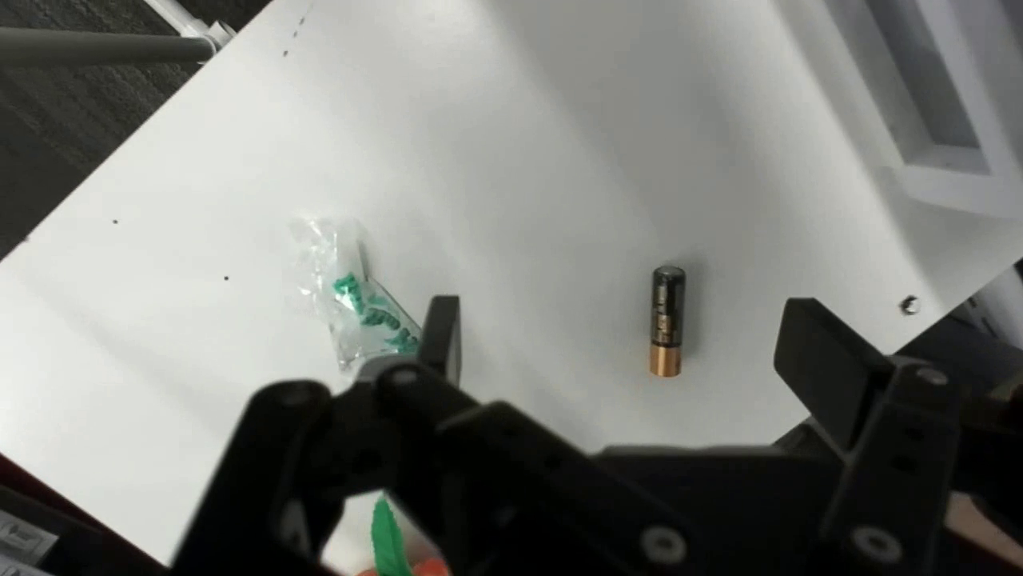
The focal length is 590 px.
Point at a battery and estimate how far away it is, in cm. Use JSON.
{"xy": [669, 274], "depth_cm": 25.5}
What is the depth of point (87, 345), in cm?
24.8
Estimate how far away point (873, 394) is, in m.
0.121
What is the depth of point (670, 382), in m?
0.279
